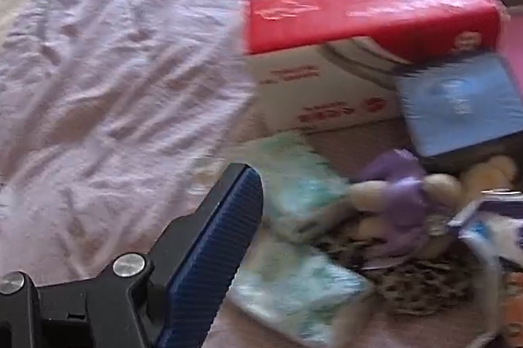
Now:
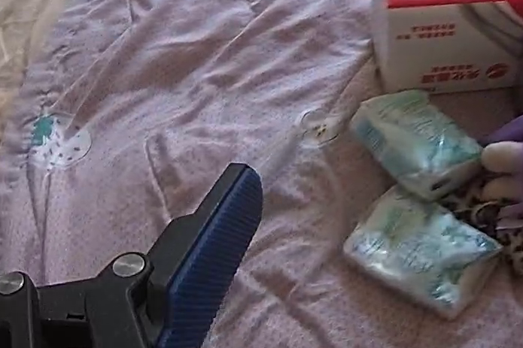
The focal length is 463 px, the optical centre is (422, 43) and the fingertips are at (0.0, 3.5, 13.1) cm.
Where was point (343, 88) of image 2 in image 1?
[228, 132]
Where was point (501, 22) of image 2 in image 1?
[365, 58]
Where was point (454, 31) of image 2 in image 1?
[317, 71]
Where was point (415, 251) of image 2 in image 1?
[286, 293]
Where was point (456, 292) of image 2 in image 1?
[329, 332]
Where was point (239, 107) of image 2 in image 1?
[135, 157]
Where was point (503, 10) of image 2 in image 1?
[364, 45]
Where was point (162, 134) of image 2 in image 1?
[69, 188]
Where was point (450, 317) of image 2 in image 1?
out of view
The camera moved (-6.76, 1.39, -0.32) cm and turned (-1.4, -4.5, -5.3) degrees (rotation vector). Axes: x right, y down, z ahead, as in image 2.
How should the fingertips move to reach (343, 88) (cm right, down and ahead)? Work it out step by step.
Match in image 1: (228, 132)
Lens distortion: too large to triangulate
Depth by eye ≈ 34.0 cm
Right of the camera = (x − centre x) × depth ÷ focal length = (343 − 422) × 34.0 ÷ 463 = -5.8 cm
Down from the camera = (y − centre y) × depth ÷ focal length = (88 − 43) × 34.0 ÷ 463 = 3.3 cm
From the fingertips = (right, down, depth) − fingertips = (-5.8, 3.3, 34.0) − (0.0, 3.5, 13.1) = (-5.8, -0.2, 20.9) cm
Would closing now pinch that exact spot? no
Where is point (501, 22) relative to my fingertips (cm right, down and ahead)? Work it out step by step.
Match in image 1: (365, 58)
Lens distortion: small
With the camera's turn undone = (365, 58) rotated by (1.4, 4.5, 5.3) degrees = (401, 43)
Disparity in x = 401 − 501 = -100 px
Pixels from centre = 401 − 422 = -21 px
Depth = (focal length × move right − pixels from centre × move ahead) ÷ disparity = (463 × (-6.76) − (-21) × (-0.32)) ÷ (-100) = (-3129.88 − 6.72) ÷ (-100) = -3136.6 ÷ (-100) = 31.4 cm
Right of the camera = (x − centre x) × depth ÷ focal length = (501 − 422) × 31.4 ÷ 463 = 5.4 cm
Down from the camera = (y − centre y) × depth ÷ focal length = (22 − 43) × 31.4 ÷ 463 = -1.4 cm
From the fingertips = (right, down, depth) − fingertips = (5.4, -1.4, 31.4) − (0.0, 3.5, 13.1) = (5.4, -4.9, 18.3) cm
Would closing now pinch that exact spot? no
